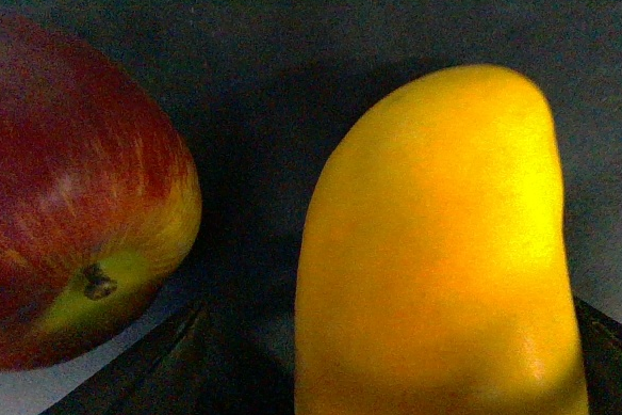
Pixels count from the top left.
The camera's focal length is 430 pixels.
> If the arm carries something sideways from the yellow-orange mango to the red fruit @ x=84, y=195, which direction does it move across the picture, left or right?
left
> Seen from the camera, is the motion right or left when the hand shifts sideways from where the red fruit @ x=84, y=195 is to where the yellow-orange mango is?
right
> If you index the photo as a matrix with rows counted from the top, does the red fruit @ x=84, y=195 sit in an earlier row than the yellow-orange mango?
yes
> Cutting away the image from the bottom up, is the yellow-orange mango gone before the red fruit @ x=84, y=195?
yes
